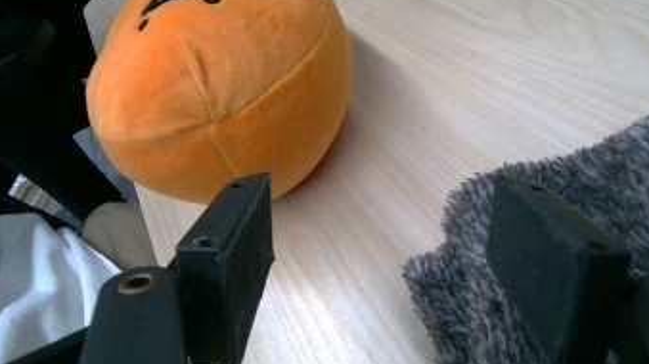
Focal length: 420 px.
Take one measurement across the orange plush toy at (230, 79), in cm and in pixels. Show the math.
Physical size ~ 11.1 cm
Edge pixels: (89, 79), (349, 79)
Size in the image = 349 - 89 = 260 px
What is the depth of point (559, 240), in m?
0.065
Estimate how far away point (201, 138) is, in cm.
16.0
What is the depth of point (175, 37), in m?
0.156
